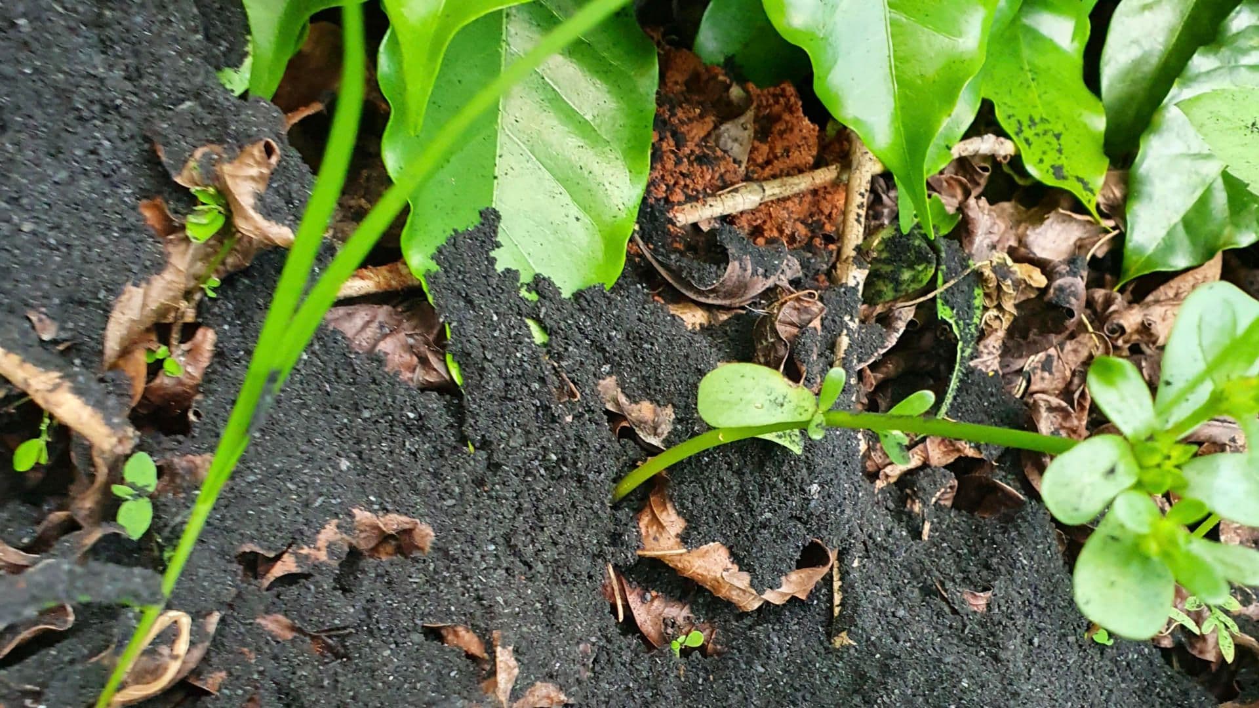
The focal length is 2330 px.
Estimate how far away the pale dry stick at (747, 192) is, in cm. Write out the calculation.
Opposite edges: (670, 218), (842, 168)
Real span ≈ 4.4 cm
Span in pixels = √((842 − 670)² + (218 − 168)²) = 179 px
Depth = focal length × real span / span in pixels = 2330 × 4.4 / 179 = 57.3 cm
